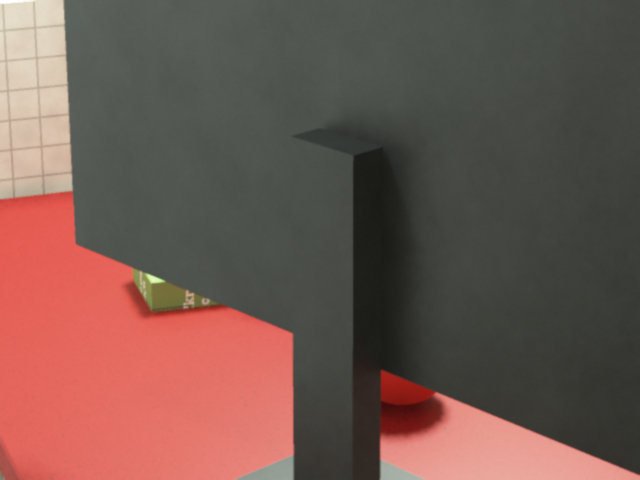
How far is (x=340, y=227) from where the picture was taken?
1199mm

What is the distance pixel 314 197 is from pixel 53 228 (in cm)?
72.6

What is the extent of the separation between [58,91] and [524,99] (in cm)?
94.6

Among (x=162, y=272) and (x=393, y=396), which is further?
(x=393, y=396)

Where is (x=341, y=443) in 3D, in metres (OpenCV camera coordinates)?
(0.014, 0.129, 1.248)

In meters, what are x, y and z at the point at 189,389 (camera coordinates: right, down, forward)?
(-0.102, 0.116, 1.538)

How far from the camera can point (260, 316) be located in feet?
4.332

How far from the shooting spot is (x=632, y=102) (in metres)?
1.045

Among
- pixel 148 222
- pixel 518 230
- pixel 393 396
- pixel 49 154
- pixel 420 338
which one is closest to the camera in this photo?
pixel 518 230

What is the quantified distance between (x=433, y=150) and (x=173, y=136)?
246 millimetres

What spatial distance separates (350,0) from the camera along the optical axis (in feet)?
3.884

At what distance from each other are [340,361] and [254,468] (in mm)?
209

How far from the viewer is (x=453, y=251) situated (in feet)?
3.841

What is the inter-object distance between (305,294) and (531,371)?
0.166 m

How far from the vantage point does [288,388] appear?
5.051 feet

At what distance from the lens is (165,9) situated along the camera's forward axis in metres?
1.316

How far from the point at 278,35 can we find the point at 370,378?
0.730ft

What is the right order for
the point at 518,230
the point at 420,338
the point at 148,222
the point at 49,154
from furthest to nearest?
1. the point at 49,154
2. the point at 148,222
3. the point at 420,338
4. the point at 518,230

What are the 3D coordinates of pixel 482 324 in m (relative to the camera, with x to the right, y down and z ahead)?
(0.096, 0.050, 1.167)

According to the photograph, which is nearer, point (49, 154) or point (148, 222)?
point (148, 222)

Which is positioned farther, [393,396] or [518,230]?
[393,396]

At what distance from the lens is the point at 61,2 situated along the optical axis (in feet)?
6.358

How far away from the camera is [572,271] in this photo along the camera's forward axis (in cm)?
110.5
